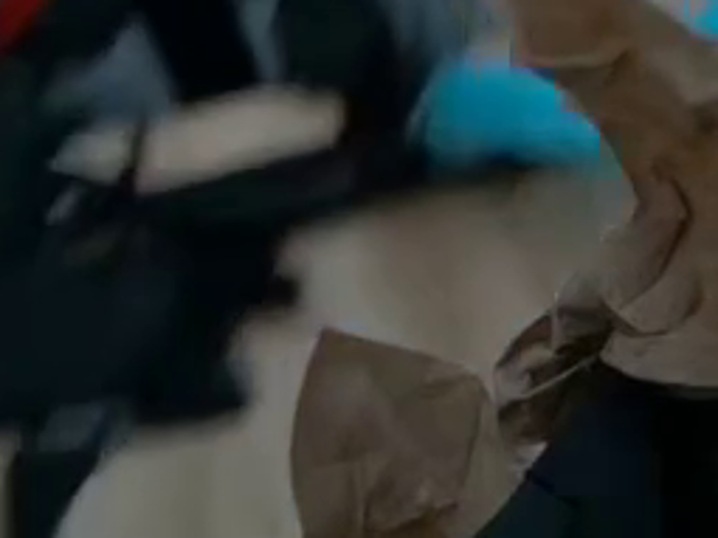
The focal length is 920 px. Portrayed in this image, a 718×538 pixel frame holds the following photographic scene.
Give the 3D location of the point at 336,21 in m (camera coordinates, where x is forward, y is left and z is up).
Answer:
(0.599, 0.012, 0.160)

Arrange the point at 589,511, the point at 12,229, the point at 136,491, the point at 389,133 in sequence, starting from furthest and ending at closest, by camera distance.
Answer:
the point at 389,133 → the point at 136,491 → the point at 12,229 → the point at 589,511

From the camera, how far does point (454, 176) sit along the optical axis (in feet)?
2.347

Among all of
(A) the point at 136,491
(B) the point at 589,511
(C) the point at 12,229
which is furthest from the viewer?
(A) the point at 136,491

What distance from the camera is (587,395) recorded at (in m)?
0.090

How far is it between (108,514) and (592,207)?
373 mm

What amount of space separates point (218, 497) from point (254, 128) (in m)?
0.346

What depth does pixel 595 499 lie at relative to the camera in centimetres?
6.7

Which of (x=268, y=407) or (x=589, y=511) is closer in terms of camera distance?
(x=589, y=511)

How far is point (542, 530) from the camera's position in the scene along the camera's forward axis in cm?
6.4

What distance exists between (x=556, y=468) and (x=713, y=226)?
32mm

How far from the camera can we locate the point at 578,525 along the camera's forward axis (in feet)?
0.210

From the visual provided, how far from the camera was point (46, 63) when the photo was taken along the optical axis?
38.0 cm

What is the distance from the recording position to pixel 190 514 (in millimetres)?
564

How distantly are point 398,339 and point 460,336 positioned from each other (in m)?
0.042

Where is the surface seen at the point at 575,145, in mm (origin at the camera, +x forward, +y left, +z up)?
(594, -145, 83)

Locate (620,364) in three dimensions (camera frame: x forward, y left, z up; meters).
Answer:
(0.090, -0.027, -0.010)

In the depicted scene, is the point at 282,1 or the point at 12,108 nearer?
the point at 12,108

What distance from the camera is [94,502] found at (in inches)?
23.14

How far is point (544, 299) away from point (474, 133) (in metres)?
0.123

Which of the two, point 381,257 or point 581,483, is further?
point 381,257

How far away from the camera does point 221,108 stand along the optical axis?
32.90 inches

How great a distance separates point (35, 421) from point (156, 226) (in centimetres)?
34.3
